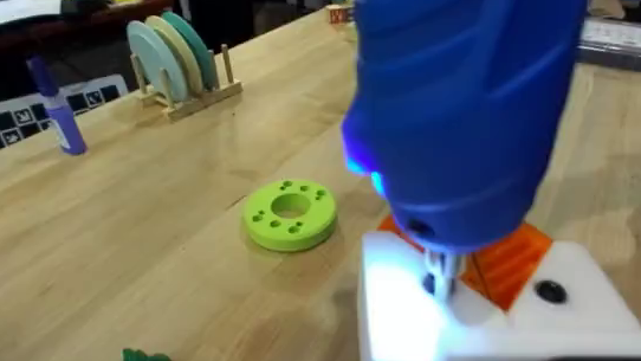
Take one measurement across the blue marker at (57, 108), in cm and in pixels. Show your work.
Physical size: about 11.7 cm
Opposite edges: (35, 56), (77, 154)
Apparent size = sqrt((77 - 35)^2 + (154 - 56)^2) = 107 px
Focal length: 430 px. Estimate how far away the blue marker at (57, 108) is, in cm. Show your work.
Depth = focal length * physical size / apparent size = 430 * 11.7 / 107 = 47.0 cm
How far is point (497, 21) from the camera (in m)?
0.09
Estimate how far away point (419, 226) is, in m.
0.13
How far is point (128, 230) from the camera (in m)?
0.42
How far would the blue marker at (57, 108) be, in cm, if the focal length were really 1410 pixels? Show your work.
Depth = focal length * physical size / apparent size = 1410 * 11.7 / 107 = 154.2 cm
